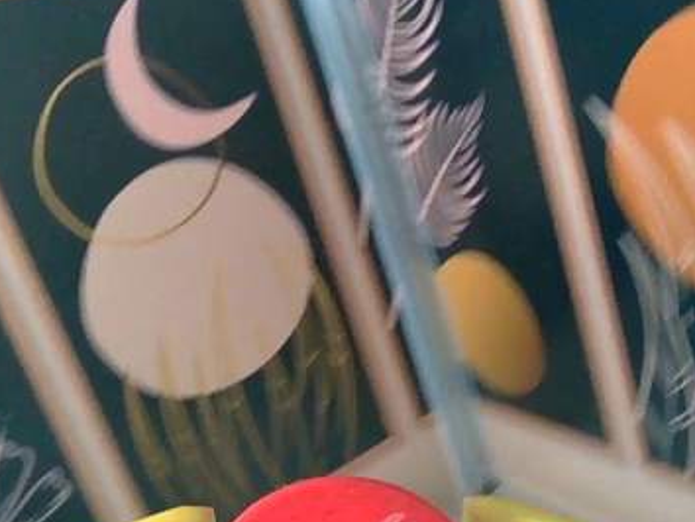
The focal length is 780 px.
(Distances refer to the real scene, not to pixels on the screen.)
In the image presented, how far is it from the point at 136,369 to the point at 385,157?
365mm

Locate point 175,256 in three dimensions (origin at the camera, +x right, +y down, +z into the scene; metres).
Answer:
(-0.180, -0.005, 0.807)

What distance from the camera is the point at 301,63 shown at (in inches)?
33.76

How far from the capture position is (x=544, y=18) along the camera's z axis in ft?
2.113

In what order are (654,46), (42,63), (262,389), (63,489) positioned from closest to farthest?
(654,46)
(42,63)
(63,489)
(262,389)

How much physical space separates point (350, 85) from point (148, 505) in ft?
1.673

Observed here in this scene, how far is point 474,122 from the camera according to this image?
2.525ft

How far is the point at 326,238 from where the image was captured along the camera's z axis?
2.940 ft

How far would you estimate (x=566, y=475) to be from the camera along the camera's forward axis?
890 mm

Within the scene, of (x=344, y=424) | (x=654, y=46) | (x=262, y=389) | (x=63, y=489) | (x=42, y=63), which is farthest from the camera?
(x=344, y=424)

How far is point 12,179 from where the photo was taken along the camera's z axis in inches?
28.26

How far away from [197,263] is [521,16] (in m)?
0.405

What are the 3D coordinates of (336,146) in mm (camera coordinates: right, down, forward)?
(-13, -131, 889)

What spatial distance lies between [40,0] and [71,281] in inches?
10.54

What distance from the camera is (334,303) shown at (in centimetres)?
90.9

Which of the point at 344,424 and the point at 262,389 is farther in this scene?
the point at 344,424

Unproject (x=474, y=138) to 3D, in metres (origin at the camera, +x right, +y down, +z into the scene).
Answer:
(0.126, -0.122, 0.778)

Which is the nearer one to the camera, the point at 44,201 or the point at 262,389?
the point at 44,201

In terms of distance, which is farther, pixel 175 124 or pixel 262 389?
pixel 262 389

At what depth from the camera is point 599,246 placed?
2.292 feet

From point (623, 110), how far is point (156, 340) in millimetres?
501

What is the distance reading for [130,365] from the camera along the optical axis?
2.604 ft

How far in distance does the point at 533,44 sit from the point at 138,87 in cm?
38.2
